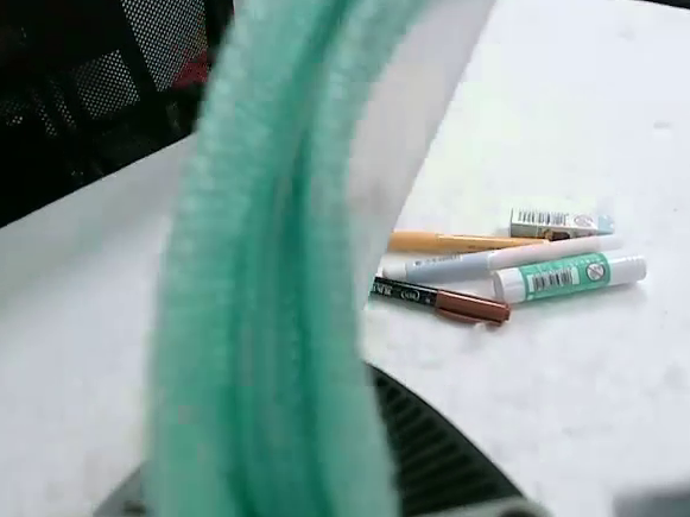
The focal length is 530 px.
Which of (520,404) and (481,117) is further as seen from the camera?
(481,117)

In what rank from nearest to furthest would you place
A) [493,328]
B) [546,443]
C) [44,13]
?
[546,443], [493,328], [44,13]

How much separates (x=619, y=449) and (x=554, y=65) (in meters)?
0.365

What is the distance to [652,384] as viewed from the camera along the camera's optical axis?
0.834 feet

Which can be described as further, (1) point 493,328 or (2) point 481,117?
(2) point 481,117

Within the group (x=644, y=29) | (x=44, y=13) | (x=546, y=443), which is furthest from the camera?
(x=644, y=29)

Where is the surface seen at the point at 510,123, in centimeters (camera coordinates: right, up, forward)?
(13.2, 10.8, 42.9)

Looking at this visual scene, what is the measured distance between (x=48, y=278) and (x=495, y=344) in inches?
11.64

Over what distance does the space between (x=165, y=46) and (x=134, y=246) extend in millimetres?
231

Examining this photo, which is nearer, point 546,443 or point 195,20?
point 546,443

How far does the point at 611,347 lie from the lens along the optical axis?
0.889ft

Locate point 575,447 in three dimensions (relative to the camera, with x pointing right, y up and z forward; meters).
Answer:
(0.102, -0.083, 0.238)

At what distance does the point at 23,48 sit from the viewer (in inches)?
15.98

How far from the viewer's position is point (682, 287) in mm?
292

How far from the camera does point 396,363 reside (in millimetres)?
282

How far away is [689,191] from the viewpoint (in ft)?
1.133

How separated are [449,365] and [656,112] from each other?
0.934 ft

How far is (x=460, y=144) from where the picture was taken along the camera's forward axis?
416mm

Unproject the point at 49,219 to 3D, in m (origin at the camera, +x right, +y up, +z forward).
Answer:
(-0.228, 0.030, 0.417)

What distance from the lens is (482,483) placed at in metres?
0.125

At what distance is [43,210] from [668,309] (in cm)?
43.7

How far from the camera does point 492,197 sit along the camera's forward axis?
0.366 metres

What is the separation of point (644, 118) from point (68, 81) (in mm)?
467
